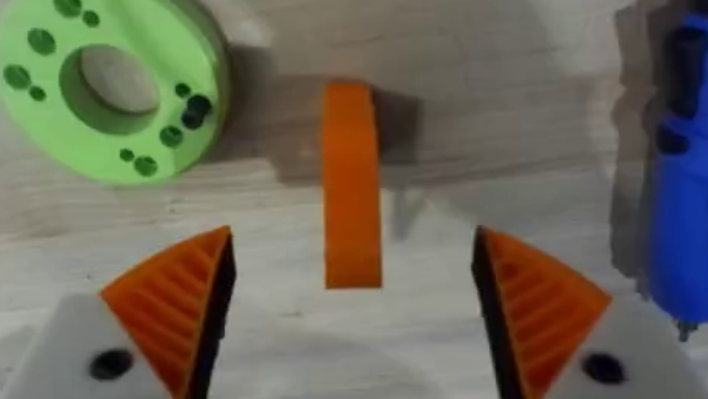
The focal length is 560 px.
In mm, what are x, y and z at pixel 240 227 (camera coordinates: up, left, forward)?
(-14, 57, 284)

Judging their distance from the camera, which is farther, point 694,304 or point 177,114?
point 694,304

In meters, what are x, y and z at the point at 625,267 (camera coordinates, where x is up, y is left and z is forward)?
(-0.037, -0.147, 0.307)

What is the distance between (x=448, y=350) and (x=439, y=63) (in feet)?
0.592

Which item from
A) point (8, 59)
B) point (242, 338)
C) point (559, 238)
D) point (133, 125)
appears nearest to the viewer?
point (8, 59)

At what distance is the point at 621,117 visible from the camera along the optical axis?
0.842 ft

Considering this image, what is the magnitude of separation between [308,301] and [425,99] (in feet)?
0.435

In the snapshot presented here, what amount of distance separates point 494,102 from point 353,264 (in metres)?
0.109

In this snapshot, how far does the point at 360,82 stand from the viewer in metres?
0.243

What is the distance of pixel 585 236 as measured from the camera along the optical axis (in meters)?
0.294

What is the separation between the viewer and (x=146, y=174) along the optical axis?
0.242 meters

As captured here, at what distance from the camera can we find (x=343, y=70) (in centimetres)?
24.0

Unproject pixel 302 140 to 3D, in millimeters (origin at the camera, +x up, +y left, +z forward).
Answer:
(27, 24, 257)

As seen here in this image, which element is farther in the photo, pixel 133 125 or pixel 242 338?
pixel 242 338

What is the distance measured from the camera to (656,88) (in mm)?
249

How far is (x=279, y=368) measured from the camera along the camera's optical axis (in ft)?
1.131

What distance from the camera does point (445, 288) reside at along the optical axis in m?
0.311

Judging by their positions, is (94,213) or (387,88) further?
(94,213)

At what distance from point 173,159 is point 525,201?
168 millimetres

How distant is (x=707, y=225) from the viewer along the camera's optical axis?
0.786 ft

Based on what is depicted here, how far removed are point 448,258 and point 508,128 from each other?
7.8 cm

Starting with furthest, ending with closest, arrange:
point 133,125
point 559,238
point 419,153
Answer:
1. point 559,238
2. point 419,153
3. point 133,125

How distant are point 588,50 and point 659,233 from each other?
0.293ft
